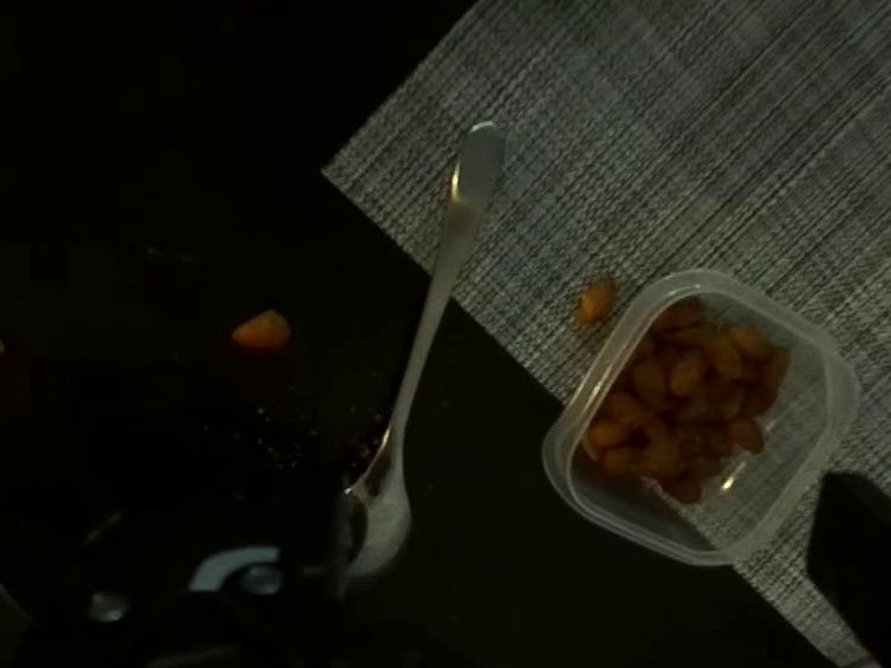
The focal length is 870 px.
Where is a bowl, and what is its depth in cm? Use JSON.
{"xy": [709, 532], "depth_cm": 30.8}
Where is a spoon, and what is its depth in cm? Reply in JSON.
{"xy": [378, 491], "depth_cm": 30.6}
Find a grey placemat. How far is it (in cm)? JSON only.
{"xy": [872, 142], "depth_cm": 28.7}
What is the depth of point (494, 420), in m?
0.307
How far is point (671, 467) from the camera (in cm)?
30.2
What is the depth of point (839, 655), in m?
0.364
